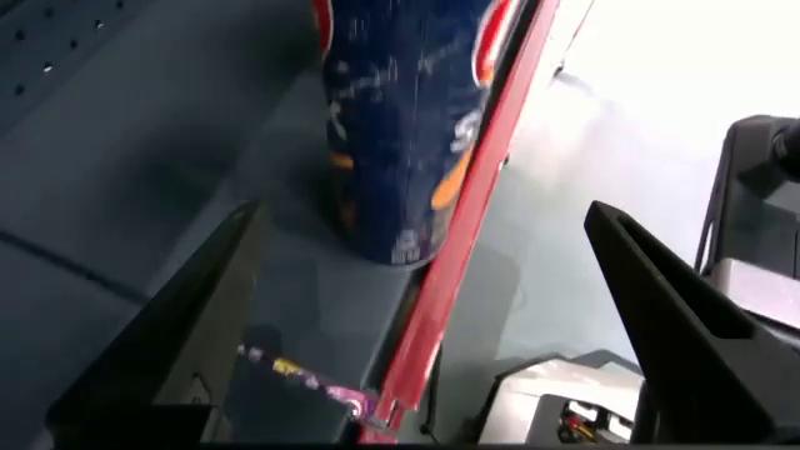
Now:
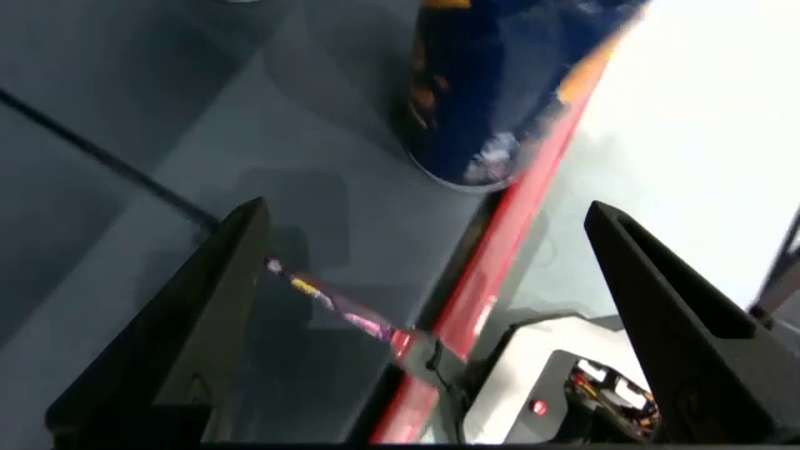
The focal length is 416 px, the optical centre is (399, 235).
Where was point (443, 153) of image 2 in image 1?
[371, 245]
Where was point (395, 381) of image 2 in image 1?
[356, 434]
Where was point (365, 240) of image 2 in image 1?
[321, 320]
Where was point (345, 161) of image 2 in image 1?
[300, 259]
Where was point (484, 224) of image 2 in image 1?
[415, 293]
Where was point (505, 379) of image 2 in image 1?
[499, 430]
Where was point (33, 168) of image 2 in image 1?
[45, 298]
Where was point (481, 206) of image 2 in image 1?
[410, 282]
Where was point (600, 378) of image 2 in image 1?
[592, 417]
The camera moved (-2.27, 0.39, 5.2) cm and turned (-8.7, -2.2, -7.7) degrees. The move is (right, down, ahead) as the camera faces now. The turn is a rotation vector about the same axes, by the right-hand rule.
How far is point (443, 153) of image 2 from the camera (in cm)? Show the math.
Same point in image 1: (371, 245)
Lens distortion: small
Corrected for the turn = (371, 245) rotated by (8.7, 2.2, 7.7) degrees = (390, 179)
Disparity in x = 390 − 443 = -53 px
Pixels from centre = 390 − 399 = -9 px
Depth = (focal length × move right − pixels from centre × move ahead) ÷ disparity = (416 × (-2.27) − (-9) × 5.2) ÷ (-53) = (-944.32 − (-46.8)) ÷ (-53) = -897.52 ÷ (-53) = 16.9 cm
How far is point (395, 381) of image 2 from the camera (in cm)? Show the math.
Same point in image 1: (356, 434)
Lens distortion: small
Corrected for the turn = (356, 434) rotated by (8.7, 2.2, 7.7) degrees = (353, 355)
Disparity in x = 353 − 395 = -42 px
Pixels from centre = 353 − 399 = -46 px
Depth = (focal length × move right − pixels from centre × move ahead) ÷ disparity = (416 × (-2.27) − (-46) × 5.2) ÷ (-42) = (-944.32 − (-239.2)) ÷ (-42) = -705.12 ÷ (-42) = 16.8 cm
